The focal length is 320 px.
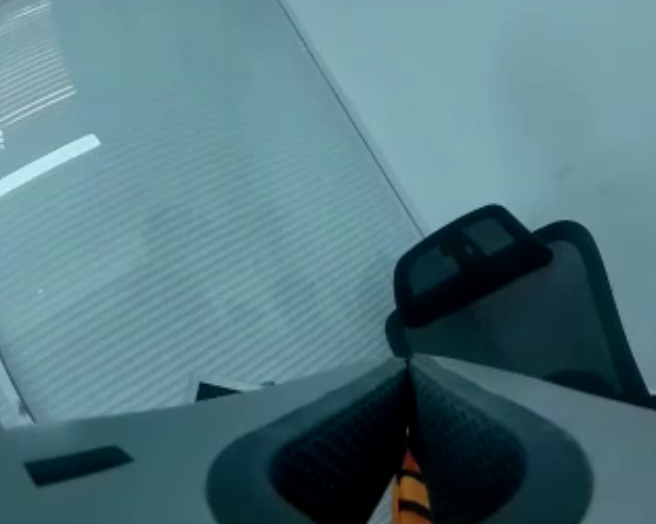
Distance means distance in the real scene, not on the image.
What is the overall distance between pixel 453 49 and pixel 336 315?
2.513ft

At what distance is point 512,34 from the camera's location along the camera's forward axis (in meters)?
0.530

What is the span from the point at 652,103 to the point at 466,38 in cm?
48.5

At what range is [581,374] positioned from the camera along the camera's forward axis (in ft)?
1.579

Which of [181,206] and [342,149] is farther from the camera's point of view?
[342,149]

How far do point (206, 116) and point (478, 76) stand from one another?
0.727 m

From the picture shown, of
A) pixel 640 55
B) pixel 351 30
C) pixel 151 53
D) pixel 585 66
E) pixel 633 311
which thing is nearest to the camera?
pixel 640 55

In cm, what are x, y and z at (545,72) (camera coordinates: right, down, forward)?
(47.8, -42.3, 51.6)

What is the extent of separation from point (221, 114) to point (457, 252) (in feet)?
2.295

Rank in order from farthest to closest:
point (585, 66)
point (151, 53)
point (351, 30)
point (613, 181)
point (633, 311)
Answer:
point (351, 30) → point (151, 53) → point (633, 311) → point (613, 181) → point (585, 66)

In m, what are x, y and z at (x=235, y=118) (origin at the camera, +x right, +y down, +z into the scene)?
(-0.261, -0.372, 0.811)

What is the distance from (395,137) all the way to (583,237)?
62.3 centimetres

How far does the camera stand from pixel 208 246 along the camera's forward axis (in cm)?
75.7

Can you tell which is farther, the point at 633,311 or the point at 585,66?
the point at 633,311

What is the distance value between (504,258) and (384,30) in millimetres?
781

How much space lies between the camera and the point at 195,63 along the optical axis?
0.798 m

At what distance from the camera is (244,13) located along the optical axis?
0.853 metres

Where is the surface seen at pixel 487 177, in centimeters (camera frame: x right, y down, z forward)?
(43.1, -22.7, 76.9)

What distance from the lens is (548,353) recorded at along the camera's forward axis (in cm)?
53.2

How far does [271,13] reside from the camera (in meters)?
0.878

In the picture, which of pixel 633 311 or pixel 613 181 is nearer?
pixel 613 181

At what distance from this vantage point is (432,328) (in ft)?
2.325

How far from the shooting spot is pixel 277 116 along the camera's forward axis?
33.07 inches
